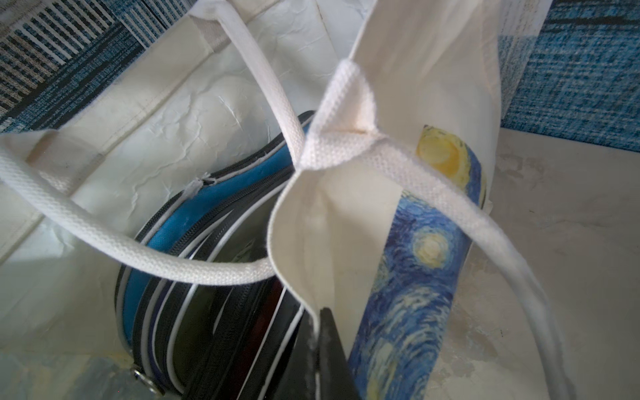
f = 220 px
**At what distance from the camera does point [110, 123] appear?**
Point [110, 123] lies at roughly 0.162 m from the camera.

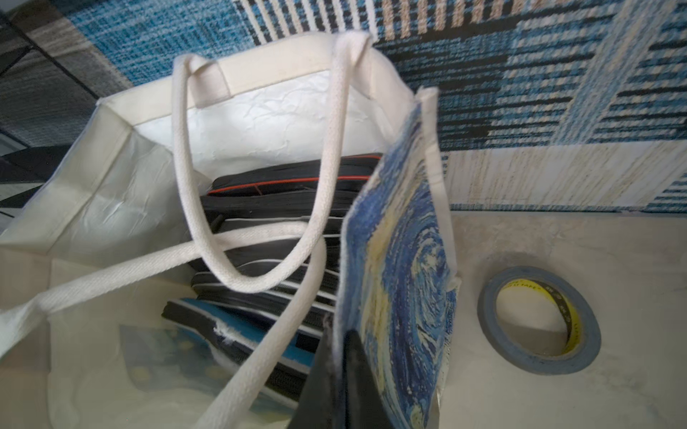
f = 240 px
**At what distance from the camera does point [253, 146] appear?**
Point [253, 146] lies at roughly 0.243 m from the camera.

